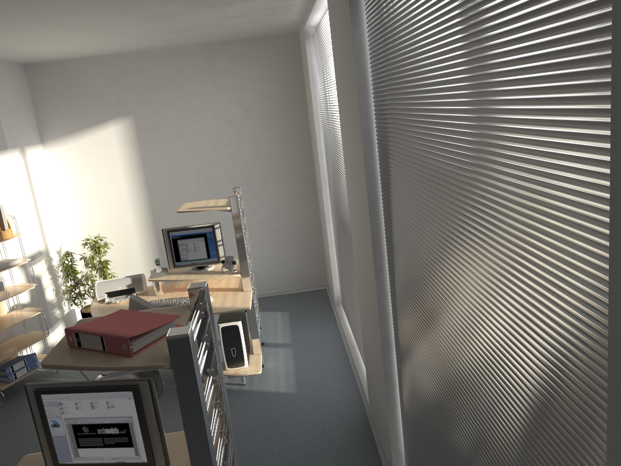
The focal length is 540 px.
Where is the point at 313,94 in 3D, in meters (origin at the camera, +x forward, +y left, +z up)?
(5.33, -0.03, 1.37)

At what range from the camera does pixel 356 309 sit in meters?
4.42

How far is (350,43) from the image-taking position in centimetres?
263

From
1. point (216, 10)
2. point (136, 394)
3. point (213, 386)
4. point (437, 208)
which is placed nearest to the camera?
point (437, 208)

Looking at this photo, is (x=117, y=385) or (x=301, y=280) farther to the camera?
(x=301, y=280)

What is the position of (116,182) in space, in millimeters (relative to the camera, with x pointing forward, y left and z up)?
(6161, 2220, 580)

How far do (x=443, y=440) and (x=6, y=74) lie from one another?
543 centimetres

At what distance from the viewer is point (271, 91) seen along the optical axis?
6065 mm

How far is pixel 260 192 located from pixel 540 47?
17.8 ft

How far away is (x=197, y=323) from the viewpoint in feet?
6.79

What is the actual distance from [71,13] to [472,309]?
11.0 ft

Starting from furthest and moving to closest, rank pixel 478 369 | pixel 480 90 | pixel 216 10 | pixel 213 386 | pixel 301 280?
pixel 301 280 > pixel 216 10 > pixel 213 386 > pixel 478 369 > pixel 480 90

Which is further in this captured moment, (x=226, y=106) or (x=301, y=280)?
(x=301, y=280)

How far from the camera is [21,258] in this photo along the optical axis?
16.6 feet

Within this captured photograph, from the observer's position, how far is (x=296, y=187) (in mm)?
6330

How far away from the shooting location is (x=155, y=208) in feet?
20.5

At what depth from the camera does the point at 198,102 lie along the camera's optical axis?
6032mm

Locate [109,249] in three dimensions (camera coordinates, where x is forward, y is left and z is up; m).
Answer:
(6.33, 2.37, -0.19)

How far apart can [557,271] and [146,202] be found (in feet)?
18.8

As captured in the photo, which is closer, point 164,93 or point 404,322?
point 404,322

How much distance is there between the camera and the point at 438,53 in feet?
5.11

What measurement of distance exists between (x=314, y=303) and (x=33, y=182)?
3.30 meters

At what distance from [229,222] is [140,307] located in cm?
278
